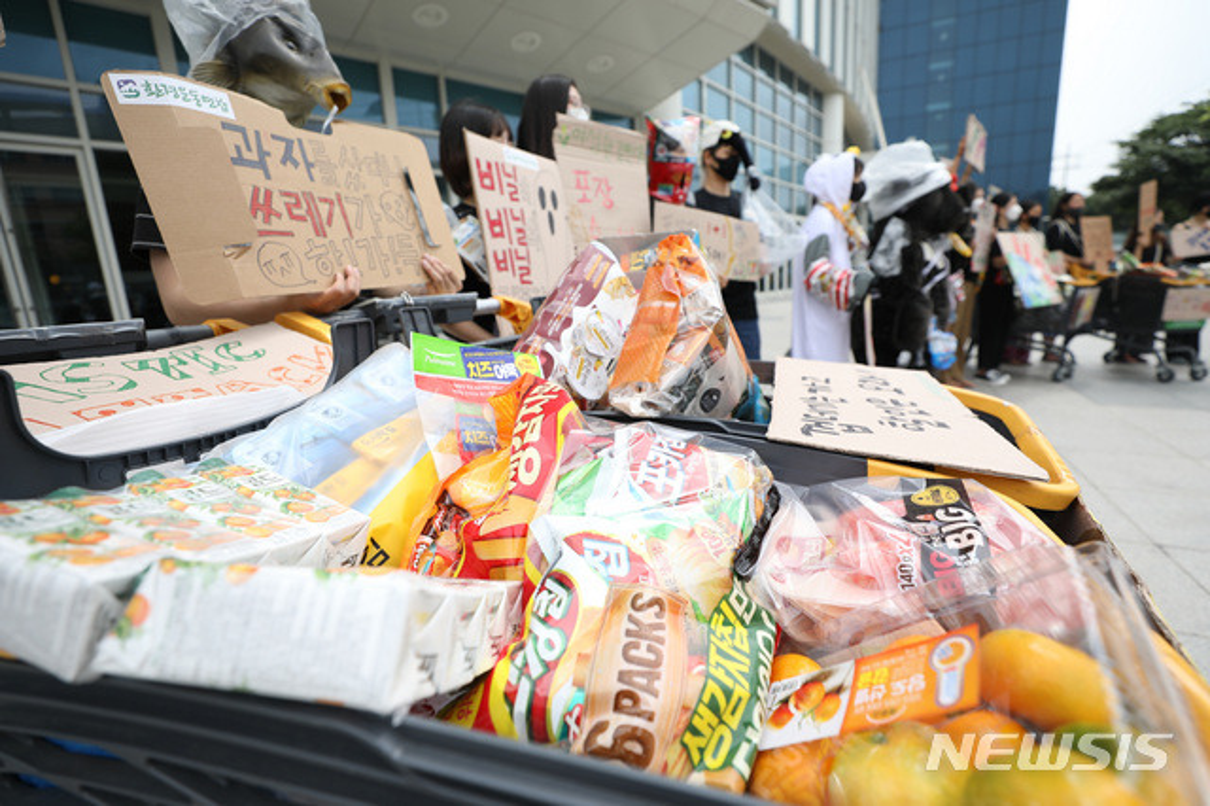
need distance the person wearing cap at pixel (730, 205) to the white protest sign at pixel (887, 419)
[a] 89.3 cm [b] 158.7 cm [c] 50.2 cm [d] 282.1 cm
b
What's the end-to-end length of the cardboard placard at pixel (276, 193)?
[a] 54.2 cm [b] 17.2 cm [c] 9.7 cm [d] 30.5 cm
a
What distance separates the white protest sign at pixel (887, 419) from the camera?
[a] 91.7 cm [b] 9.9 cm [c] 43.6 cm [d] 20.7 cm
a
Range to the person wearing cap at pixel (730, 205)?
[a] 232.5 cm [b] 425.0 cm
a
